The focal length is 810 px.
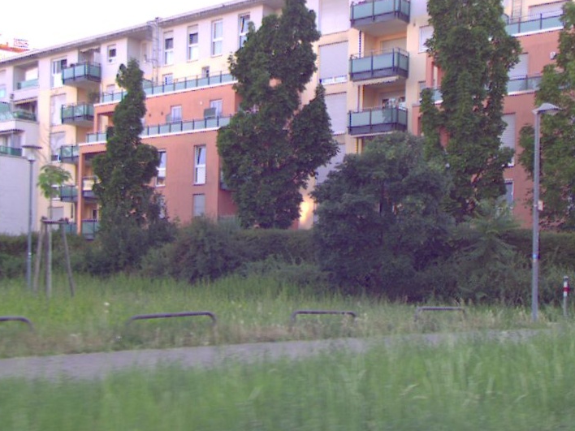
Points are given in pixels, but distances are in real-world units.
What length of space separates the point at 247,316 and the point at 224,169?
80.8ft

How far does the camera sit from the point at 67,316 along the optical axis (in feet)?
38.6

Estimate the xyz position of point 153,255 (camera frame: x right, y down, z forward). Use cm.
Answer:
(-534, 153, 3187)

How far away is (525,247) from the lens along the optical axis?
23.9 m

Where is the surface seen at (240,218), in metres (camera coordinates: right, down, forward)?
(-1.94, 0.16, 33.45)

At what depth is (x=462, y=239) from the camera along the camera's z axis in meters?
25.2

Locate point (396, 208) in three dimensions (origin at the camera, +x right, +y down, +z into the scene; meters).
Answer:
(3.05, -0.19, 22.71)

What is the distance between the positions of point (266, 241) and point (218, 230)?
93.2 inches

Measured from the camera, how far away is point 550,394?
6021 mm

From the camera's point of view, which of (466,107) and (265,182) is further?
(265,182)

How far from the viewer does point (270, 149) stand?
3564cm

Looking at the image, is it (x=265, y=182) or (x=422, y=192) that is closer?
(x=422, y=192)

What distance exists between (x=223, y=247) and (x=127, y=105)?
16.9 meters

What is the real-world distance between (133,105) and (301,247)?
680 inches

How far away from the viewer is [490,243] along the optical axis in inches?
885

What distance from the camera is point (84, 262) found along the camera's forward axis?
34037 mm

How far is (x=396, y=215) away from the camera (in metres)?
22.5

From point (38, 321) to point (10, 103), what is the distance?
6026 cm

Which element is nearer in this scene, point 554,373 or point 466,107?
point 554,373

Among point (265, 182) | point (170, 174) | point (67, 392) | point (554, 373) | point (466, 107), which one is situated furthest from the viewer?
point (170, 174)

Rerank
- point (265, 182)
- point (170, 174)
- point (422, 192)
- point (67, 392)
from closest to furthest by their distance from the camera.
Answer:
point (67, 392) → point (422, 192) → point (265, 182) → point (170, 174)

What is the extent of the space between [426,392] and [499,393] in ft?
1.98

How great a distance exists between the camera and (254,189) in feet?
116
